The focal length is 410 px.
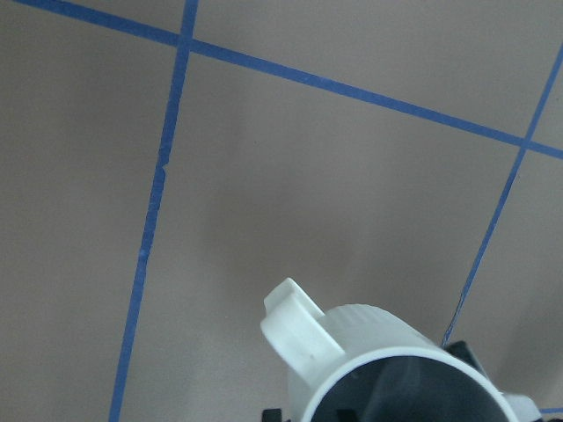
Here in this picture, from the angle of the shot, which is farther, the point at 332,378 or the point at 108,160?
the point at 108,160

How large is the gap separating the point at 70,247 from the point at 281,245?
0.626ft

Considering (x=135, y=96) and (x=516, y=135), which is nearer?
(x=135, y=96)

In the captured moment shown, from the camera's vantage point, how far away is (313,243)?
0.424 metres

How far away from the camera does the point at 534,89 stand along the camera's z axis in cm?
44.7

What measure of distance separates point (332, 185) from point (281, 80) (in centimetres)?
11.5

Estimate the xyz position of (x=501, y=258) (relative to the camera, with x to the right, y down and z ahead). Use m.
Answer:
(0.279, 0.057, 0.518)

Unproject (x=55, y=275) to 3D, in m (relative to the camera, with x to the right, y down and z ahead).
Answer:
(-0.195, 0.054, 0.353)

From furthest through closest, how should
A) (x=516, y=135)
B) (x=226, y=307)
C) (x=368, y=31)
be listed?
(x=516, y=135) → (x=226, y=307) → (x=368, y=31)

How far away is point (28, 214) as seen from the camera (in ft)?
1.084

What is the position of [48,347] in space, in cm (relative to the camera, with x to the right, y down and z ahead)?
(-21.3, 12.3, 37.2)

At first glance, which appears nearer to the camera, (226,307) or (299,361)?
(299,361)

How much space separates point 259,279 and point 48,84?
25.1 centimetres

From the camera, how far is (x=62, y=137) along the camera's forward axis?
0.320 metres

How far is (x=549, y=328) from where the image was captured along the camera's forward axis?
59.8cm

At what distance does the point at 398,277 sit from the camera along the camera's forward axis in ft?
1.560

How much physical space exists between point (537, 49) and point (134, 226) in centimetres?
44.7

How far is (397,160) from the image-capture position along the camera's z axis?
16.64 inches

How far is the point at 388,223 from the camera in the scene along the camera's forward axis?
44.5cm

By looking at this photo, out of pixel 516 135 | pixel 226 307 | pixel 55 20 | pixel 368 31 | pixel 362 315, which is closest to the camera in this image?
pixel 362 315

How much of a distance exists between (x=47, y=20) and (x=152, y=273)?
0.220 meters

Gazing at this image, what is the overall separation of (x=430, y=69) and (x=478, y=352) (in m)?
0.393

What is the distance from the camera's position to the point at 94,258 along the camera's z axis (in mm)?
359
